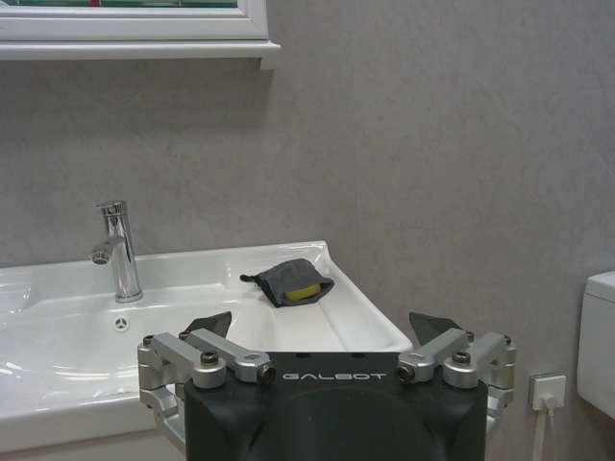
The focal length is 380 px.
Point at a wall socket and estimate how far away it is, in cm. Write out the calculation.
Pixel: (548, 384)
Edges: (529, 392), (564, 392)
Size in pixels = 564 - 529 = 35 px
Actual size ≈ 8.7 cm
Depth = focal length × actual size / size in pixels = 380 × 8.7 / 35 = 94.5 cm
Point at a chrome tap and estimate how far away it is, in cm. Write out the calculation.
Pixel: (113, 213)
Edges: (103, 203), (121, 301)
Size in pixels = √((121 - 103)² + (301 - 203)²) = 100 px
Actual size ≈ 19.0 cm
Depth = focal length × actual size / size in pixels = 380 × 19.0 / 100 = 72.2 cm
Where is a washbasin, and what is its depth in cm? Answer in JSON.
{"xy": [69, 383], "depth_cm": 62.8}
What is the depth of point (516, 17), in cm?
82.6
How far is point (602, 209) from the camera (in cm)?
93.4
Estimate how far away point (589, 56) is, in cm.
86.7
